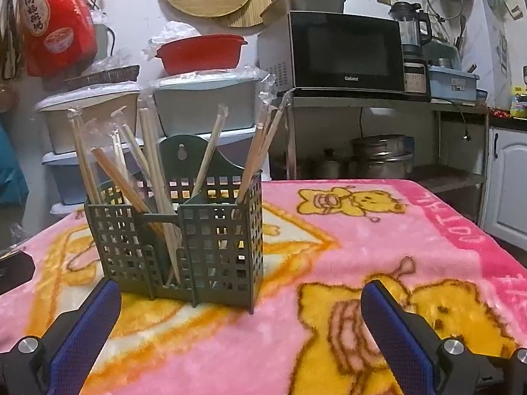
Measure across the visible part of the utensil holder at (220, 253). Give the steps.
Actual size ≈ 17.5 cm
Opposite edges: (167, 297), (186, 135)
Size in pixels = √((186 - 167)² + (297 - 135)²) = 163 px
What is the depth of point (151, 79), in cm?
104.6
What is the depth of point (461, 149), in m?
1.34
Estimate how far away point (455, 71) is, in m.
1.02
